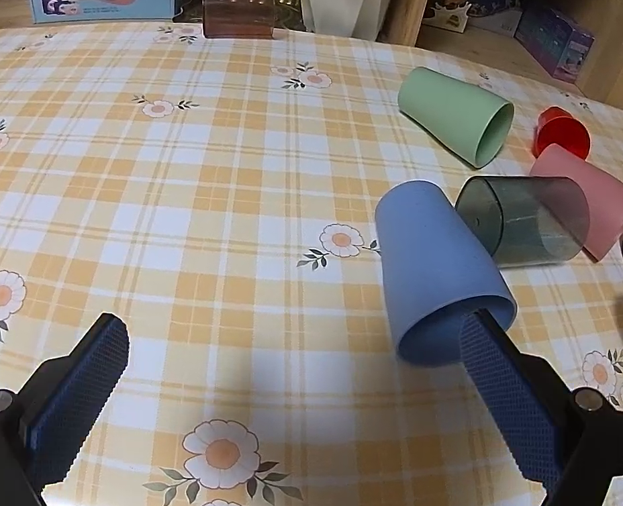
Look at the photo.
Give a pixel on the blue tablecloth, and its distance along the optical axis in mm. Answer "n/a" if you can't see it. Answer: n/a
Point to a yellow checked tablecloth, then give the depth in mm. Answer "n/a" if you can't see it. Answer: (134, 180), 292 mm
